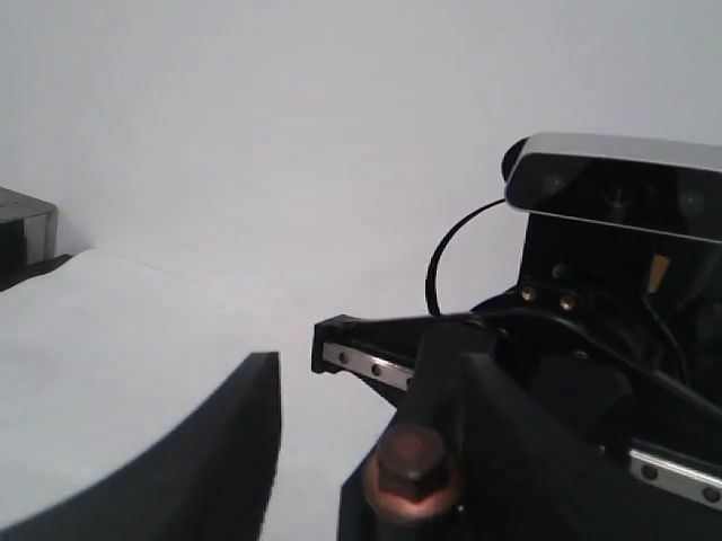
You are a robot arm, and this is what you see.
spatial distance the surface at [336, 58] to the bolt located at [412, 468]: 23.5 inches.
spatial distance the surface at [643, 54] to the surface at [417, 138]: 9.7 inches.
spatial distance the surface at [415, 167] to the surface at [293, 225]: 6.8 inches.
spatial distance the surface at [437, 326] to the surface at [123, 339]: 20.5 inches.
